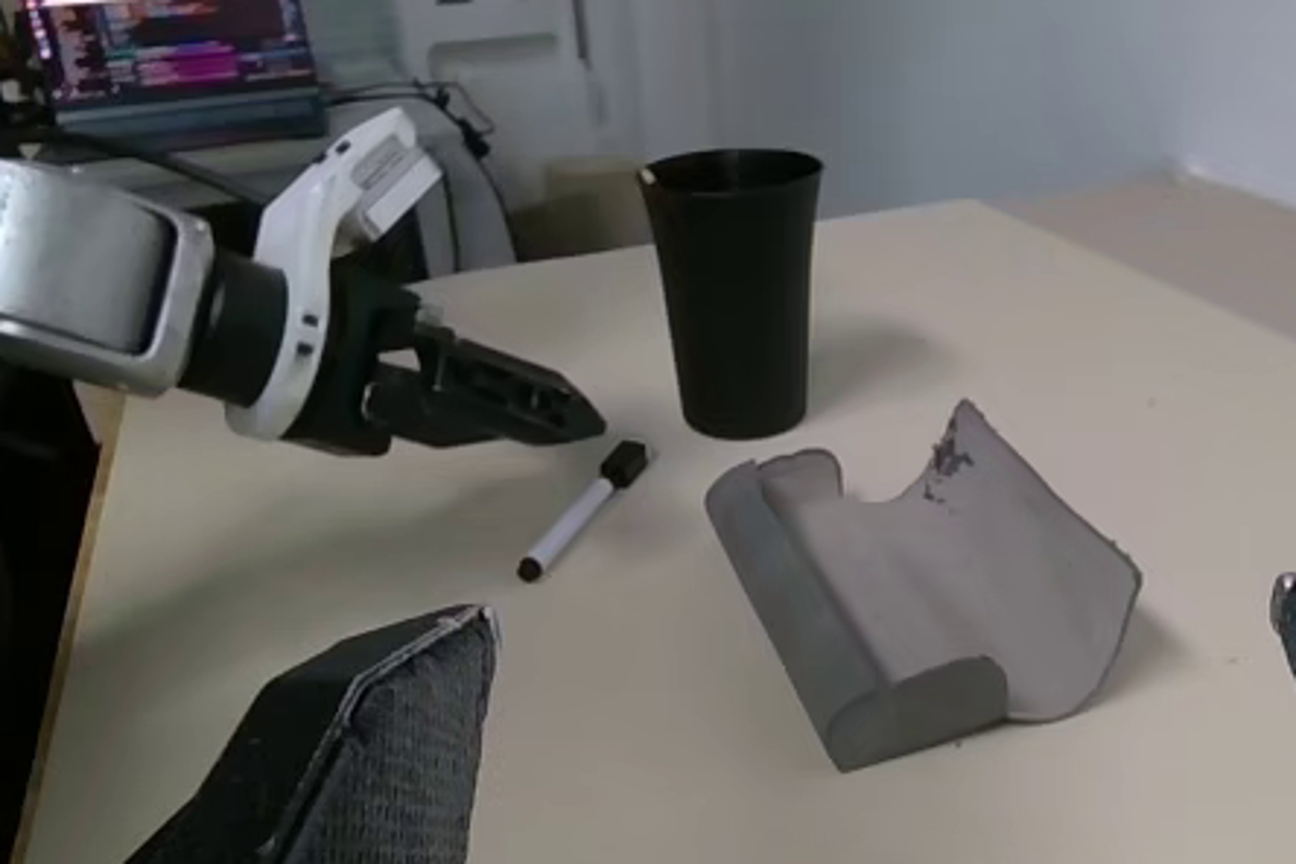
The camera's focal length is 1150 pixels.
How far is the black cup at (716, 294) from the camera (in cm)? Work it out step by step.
Physical size ~ 6.2 cm
Endpoints: (666, 294), (807, 294)
Apparent size = 807 - 666 = 141 px
Depth = focal length * physical size / apparent size = 1150 * 6.2 / 141 = 50.6 cm
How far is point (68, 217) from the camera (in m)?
0.344
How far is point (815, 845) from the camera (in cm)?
31.4
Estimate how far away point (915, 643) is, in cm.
38.1
